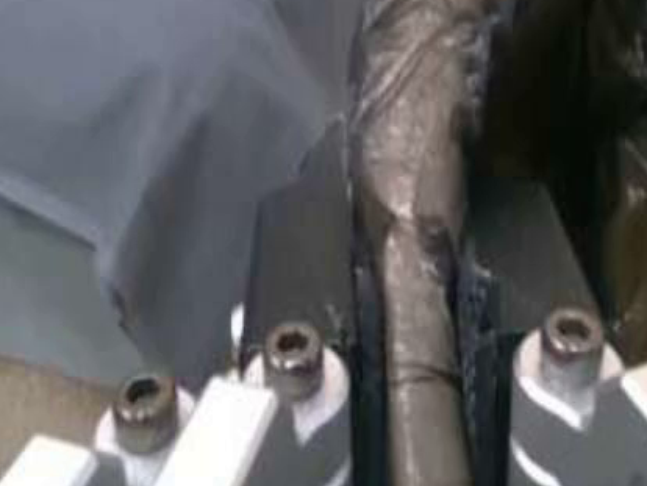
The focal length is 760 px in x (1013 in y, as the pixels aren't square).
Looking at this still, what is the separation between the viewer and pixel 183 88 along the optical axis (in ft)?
1.36

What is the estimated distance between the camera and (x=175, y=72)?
0.42 meters

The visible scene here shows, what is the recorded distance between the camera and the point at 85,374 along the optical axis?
2.144 feet

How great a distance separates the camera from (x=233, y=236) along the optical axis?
462mm

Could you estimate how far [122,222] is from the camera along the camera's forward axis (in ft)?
1.34

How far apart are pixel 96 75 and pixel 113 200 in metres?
0.05

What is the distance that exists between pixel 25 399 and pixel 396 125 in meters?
0.61

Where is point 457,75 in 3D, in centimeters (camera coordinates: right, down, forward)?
(2.3, -2.2, 13.3)

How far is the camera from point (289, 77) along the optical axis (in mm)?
478

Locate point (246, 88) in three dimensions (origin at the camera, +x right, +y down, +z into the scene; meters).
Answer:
(-0.045, -0.067, 0.443)

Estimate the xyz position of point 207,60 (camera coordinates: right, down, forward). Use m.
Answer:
(-0.065, -0.077, 0.426)

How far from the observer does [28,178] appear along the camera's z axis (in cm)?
43.0

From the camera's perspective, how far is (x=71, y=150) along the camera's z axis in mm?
420

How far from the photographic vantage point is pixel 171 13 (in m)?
0.43

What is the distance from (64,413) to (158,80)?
1.048 ft
